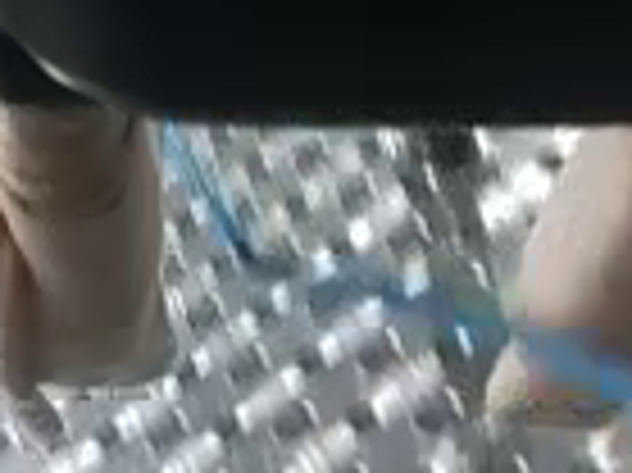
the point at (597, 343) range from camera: 147 millimetres
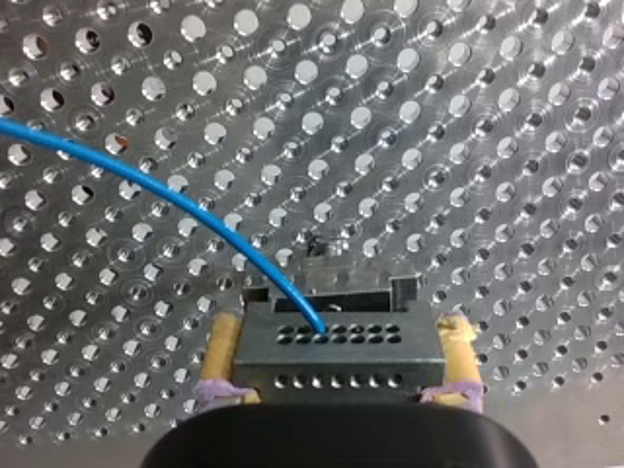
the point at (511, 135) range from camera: 240 millimetres
